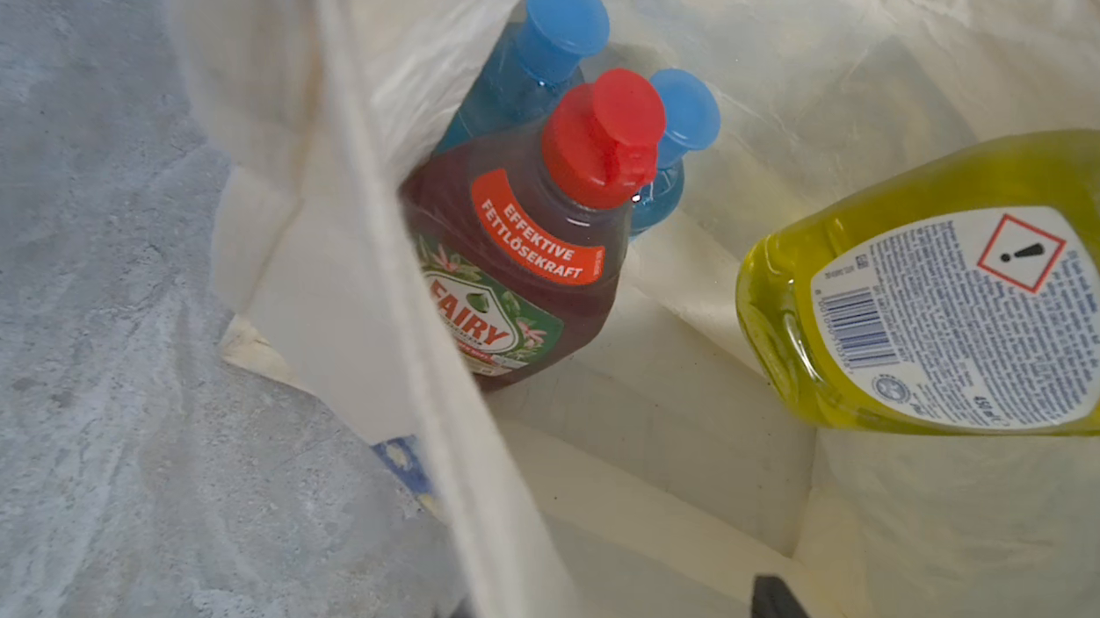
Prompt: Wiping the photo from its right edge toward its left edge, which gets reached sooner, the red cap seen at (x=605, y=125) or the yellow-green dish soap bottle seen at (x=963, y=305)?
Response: The yellow-green dish soap bottle

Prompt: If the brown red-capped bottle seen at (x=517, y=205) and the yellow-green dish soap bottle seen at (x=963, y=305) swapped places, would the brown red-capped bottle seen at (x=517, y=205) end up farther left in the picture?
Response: No

